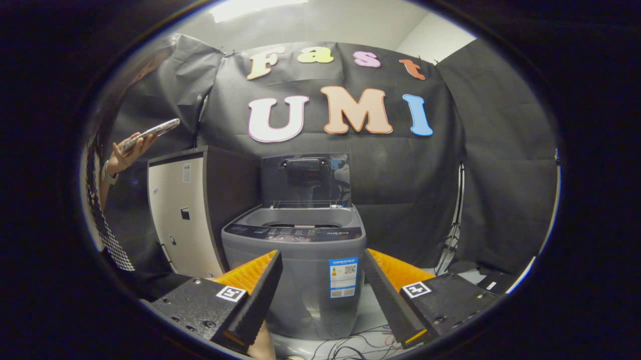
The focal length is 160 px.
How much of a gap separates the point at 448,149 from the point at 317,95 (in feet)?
2.426

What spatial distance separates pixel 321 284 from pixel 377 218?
1.566ft

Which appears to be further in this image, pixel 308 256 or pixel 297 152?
pixel 297 152

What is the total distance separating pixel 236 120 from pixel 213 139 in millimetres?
158

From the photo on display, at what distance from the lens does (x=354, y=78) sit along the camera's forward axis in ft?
2.094

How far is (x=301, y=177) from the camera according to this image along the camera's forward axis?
60.0 centimetres

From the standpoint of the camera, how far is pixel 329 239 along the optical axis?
0.297m

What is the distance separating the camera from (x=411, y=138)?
0.660 m

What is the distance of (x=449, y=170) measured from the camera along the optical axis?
0.693m

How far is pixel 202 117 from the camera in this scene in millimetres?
626

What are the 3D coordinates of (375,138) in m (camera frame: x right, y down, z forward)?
(0.222, -0.236, 0.655)

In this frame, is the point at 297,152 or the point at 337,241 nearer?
the point at 337,241

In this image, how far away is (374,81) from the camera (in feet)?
2.110

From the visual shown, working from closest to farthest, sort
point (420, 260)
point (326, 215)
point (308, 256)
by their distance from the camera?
point (308, 256), point (326, 215), point (420, 260)

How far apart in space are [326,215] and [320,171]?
0.183 metres

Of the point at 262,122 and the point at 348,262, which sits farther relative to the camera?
the point at 262,122

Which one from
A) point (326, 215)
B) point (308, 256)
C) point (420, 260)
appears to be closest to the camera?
point (308, 256)

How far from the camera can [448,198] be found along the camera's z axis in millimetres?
719

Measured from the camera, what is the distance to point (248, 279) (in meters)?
0.087

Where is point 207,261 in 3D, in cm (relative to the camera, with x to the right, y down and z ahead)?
(-31.2, 22.9, 31.1)

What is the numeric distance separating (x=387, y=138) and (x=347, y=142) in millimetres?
186

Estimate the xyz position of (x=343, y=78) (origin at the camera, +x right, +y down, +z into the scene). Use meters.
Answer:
(0.093, -0.605, 0.633)

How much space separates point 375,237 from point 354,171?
36.5cm
